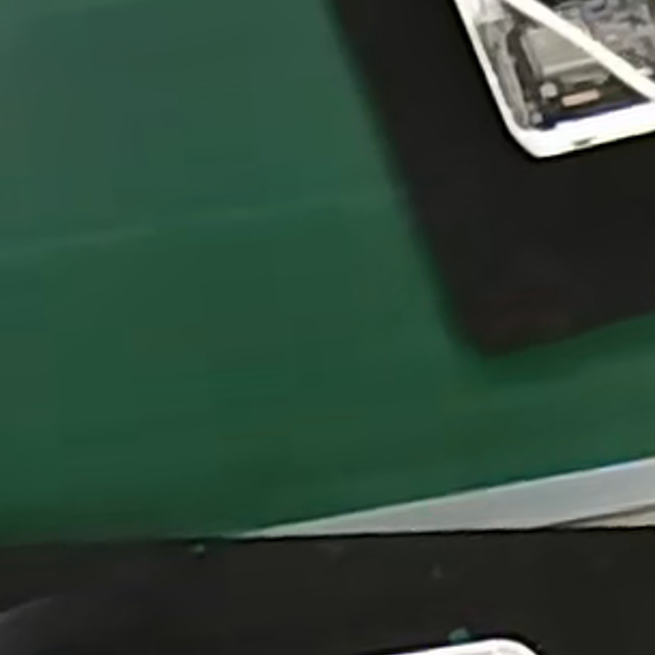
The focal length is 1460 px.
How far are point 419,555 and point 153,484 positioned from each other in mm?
84

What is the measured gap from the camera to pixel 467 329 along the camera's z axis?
502mm

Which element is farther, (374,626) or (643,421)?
(643,421)

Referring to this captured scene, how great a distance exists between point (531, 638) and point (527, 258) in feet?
0.480

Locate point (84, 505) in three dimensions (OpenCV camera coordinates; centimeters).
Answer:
(-7.4, 5.4, 45.1)

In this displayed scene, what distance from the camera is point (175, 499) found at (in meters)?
0.451

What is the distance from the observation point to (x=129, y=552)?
44.6 cm

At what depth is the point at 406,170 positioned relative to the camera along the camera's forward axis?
1.759 ft

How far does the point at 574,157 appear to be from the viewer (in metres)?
0.507

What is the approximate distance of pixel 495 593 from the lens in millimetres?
425

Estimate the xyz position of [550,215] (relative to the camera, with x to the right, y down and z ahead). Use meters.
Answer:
(0.077, -0.039, 0.504)

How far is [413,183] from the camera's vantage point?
532 mm

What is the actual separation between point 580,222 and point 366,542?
138mm

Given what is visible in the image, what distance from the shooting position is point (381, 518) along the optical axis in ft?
1.485

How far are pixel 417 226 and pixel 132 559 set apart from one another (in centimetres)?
16.0

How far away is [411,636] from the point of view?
0.420 meters

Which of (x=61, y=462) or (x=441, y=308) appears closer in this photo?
(x=61, y=462)

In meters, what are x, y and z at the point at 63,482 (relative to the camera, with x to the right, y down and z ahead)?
(-0.080, 0.047, 0.451)

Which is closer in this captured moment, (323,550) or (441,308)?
(323,550)

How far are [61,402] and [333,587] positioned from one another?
0.330 feet

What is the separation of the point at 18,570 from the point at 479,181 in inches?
8.09
